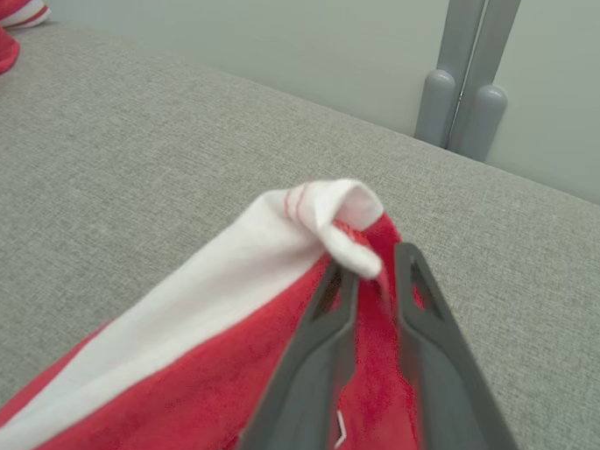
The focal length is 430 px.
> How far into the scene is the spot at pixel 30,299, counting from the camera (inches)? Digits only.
8
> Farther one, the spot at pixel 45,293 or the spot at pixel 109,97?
spot at pixel 109,97
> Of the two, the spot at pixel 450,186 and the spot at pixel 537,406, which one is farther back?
spot at pixel 450,186
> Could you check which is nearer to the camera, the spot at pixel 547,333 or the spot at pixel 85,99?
spot at pixel 547,333
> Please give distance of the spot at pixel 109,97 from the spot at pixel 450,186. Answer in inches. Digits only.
9
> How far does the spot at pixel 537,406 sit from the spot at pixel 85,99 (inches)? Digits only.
13
